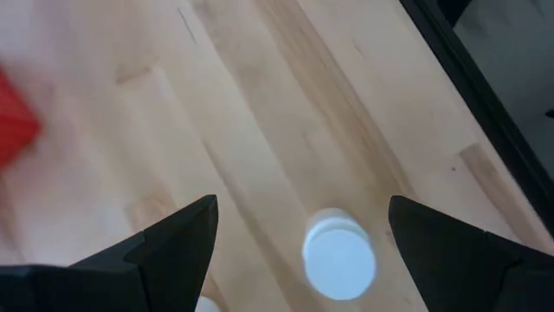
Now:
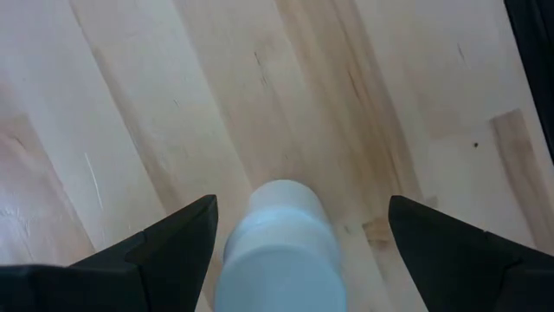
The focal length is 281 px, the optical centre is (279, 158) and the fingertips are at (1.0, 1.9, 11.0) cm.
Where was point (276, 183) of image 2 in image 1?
[324, 209]
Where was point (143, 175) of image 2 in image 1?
[236, 215]
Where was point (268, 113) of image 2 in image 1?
[313, 166]
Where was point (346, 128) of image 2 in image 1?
[364, 168]
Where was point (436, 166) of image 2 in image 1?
[429, 188]
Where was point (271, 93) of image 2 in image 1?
[313, 153]
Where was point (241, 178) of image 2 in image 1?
[300, 209]
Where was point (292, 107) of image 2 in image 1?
[327, 160]
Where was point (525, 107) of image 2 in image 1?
[481, 141]
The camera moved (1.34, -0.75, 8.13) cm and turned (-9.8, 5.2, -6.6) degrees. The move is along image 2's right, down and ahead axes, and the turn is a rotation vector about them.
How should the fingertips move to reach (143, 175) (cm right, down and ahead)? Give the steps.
Same point in image 1: (236, 215)
Lens distortion: small
Corrected for the turn = (236, 215) rotated by (9.8, -5.2, 6.6) degrees = (207, 160)
Shift in x = 207 - 143 = 64 px
Pixels from centre = 207 - 279 = -72 px
Depth = (focal length * move right - pixels from centre * move ahead) / shift = (281 * 1.34 - (-72) * 8.13) / 64 = (376.54 - (-585.36)) / 64 = 961.9 / 64 = 15.0 cm
Right of the camera = (x - centre x) * depth / focal length = (143 - 279) * 15.0 / 281 = -7.3 cm
Down from the camera = (y - centre y) * depth / focal length = (175 - 158) * 15.0 / 281 = 0.9 cm
From the fingertips = (right, down, depth) - fingertips = (-7.3, 0.9, 15.0) - (1.0, 1.9, 11.0) = (-8.3, -1.0, 4.0) cm
Would the fingertips close on that exact spot? no
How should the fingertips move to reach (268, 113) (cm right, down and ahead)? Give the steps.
Same point in image 1: (313, 166)
Lens distortion: small
Corrected for the turn = (313, 166) rotated by (9.8, -5.2, 6.6) degrees = (289, 120)
Shift in x = 289 - 268 = 21 px
Pixels from centre = 289 - 279 = 10 px
Depth = (focal length * move right - pixels from centre * move ahead) / shift = (281 * 1.34 - 10 * 8.13) / 21 = (376.54 - 81.3) / 21 = 295.24 / 21 = 14.1 cm
Right of the camera = (x - centre x) * depth / focal length = (268 - 279) * 14.1 / 281 = -0.6 cm
Down from the camera = (y - centre y) * depth / focal length = (113 - 158) * 14.1 / 281 = -2.3 cm
From the fingertips = (right, down, depth) - fingertips = (-0.6, -2.3, 14.1) - (1.0, 1.9, 11.0) = (-1.6, -4.2, 3.1) cm
Would the fingertips close on that exact spot? no
